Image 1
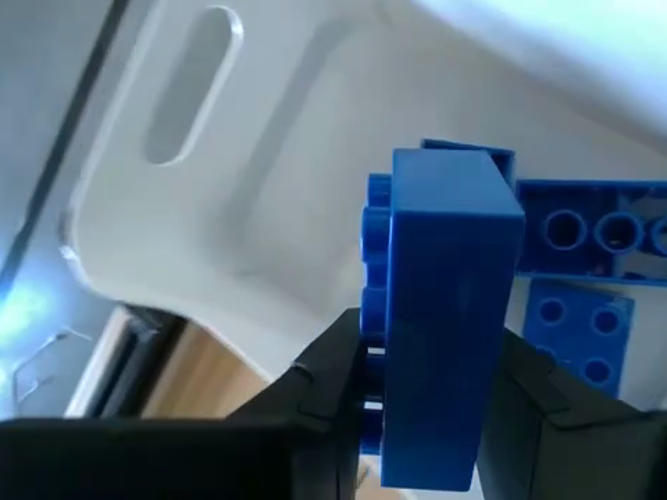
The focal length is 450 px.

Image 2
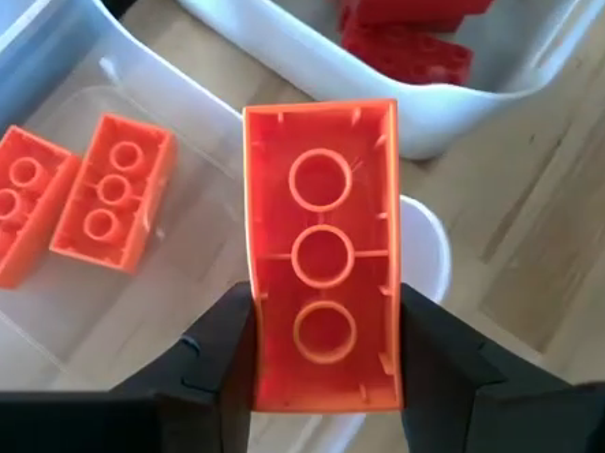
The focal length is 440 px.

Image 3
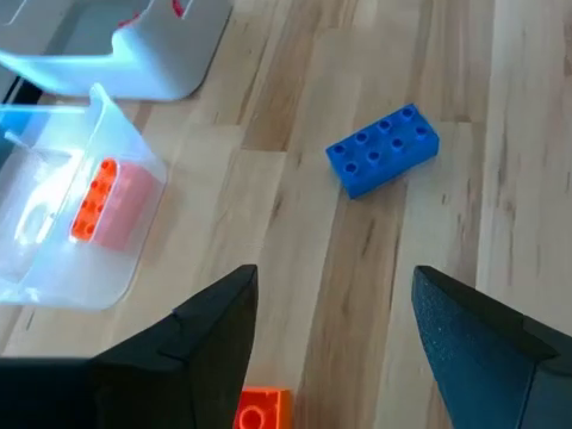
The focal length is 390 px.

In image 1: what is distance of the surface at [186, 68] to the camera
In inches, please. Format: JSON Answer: {"estimate_in": 6.2}
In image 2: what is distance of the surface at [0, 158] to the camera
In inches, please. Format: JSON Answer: {"estimate_in": 7.1}
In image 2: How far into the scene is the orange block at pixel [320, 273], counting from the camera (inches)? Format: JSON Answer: {"estimate_in": 3.8}
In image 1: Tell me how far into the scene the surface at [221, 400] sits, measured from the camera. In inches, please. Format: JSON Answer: {"estimate_in": 8.9}
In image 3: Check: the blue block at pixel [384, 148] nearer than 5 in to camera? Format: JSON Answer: {"estimate": false}
